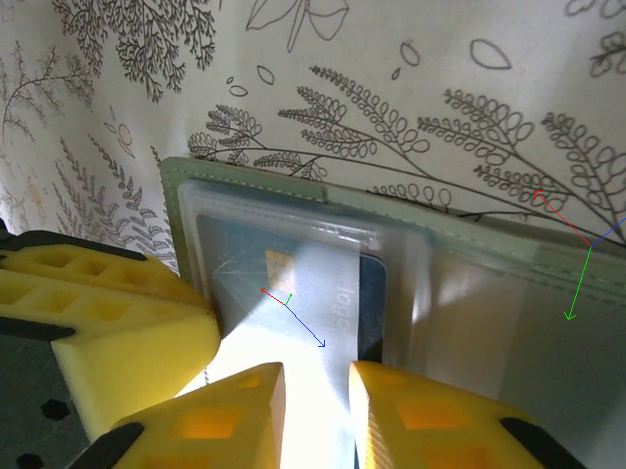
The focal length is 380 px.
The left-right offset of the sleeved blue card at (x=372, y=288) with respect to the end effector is 12 millimeters to the right.
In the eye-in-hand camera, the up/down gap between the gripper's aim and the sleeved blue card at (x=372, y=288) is 24 millimeters up.
